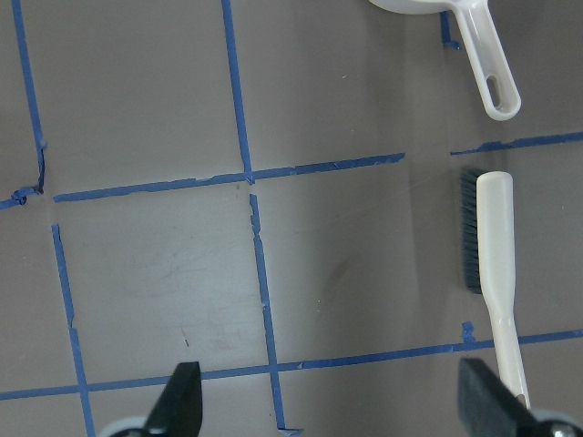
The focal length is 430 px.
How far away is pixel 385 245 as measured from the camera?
1.675ft

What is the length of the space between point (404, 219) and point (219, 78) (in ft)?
0.875

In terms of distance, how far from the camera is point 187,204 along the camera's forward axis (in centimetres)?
50.4

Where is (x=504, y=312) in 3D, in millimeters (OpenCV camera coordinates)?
(221, 100, 459)

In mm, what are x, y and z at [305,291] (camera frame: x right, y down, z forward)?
(8, 87, 521)

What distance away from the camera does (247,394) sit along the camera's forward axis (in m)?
0.541

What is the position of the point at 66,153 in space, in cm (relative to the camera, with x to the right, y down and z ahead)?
(-26.9, -7.8, 49.5)

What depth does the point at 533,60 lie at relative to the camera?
1.551 feet

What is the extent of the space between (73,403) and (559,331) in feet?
2.042

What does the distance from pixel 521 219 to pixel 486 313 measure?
121mm

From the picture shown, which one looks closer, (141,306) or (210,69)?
(210,69)

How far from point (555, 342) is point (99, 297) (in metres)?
0.566

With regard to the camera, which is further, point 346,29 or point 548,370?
point 548,370

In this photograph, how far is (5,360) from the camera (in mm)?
538

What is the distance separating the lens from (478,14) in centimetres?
40.8

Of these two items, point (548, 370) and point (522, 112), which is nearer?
point (522, 112)

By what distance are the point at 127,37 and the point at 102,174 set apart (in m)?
0.156

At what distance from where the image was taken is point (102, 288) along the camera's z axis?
0.522 meters

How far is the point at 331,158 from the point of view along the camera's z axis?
0.494 meters

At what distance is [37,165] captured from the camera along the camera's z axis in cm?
49.7

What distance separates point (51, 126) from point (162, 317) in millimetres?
259
